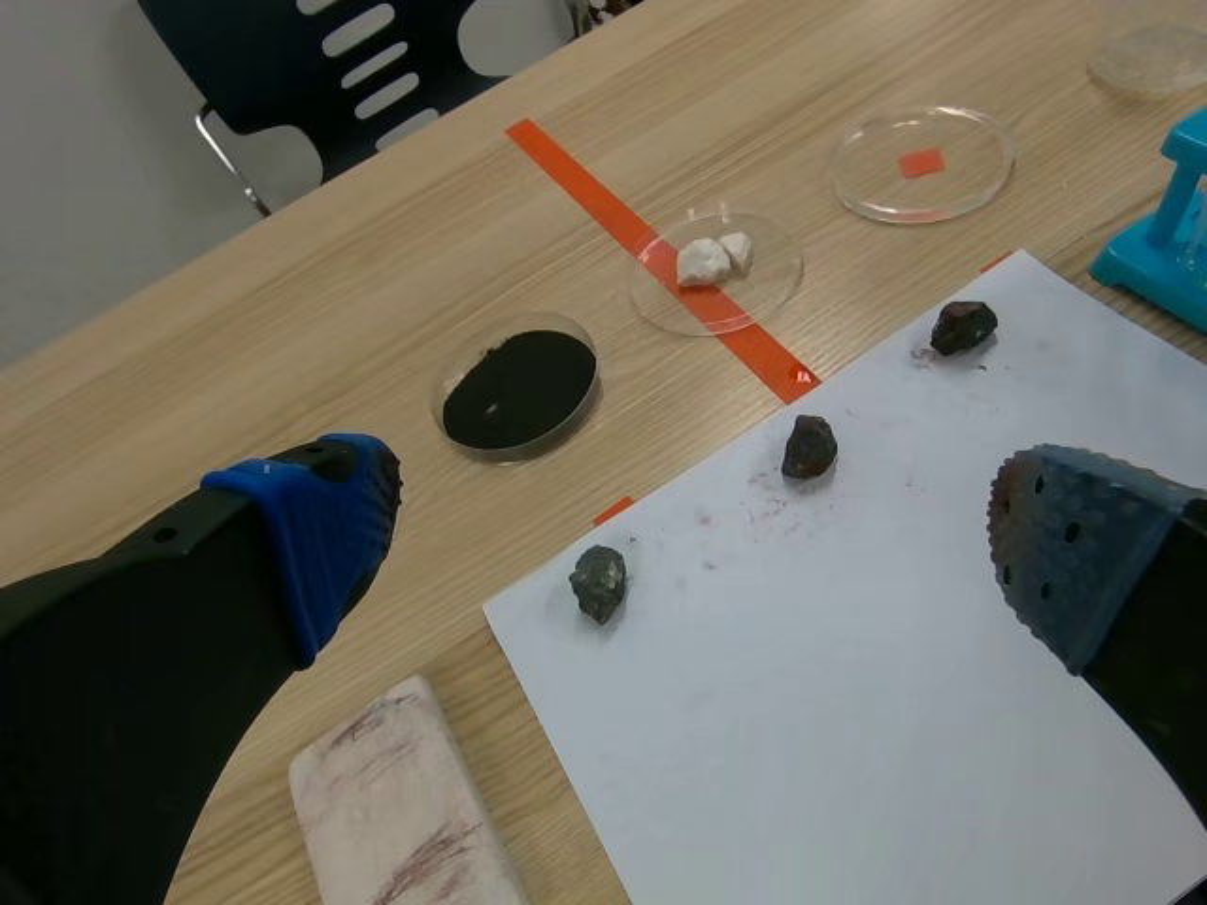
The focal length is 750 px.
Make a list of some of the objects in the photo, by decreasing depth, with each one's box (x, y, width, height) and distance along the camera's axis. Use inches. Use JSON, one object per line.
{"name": "black chair", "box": [140, 0, 362, 217], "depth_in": 37.7}
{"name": "orange tape strip", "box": [898, 149, 49, 30], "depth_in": 15.6}
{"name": "petri dish", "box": [830, 106, 185, 118], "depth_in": 15.6}
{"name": "petri dish", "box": [1088, 8, 119, 90], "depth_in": 15.5}
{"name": "white rock", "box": [719, 232, 33, 43], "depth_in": 15.0}
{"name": "white rock", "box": [677, 238, 55, 49], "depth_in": 14.9}
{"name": "petri dish", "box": [430, 313, 170, 151], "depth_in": 14.9}
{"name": "black powder", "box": [443, 330, 153, 121], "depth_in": 14.9}
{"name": "petri dish", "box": [628, 207, 175, 129], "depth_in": 14.9}
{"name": "orange tape strip", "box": [507, 121, 313, 282], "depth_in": 14.1}
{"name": "dark rock", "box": [932, 302, 66, 54], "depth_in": 12.3}
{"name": "blue plastic stand", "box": [1090, 107, 117, 225], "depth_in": 12.2}
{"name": "dark rock", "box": [781, 415, 56, 64], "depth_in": 11.7}
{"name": "dark rock", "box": [570, 545, 56, 81], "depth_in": 11.4}
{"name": "white paper sheet", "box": [487, 255, 720, 650], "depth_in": 10.6}

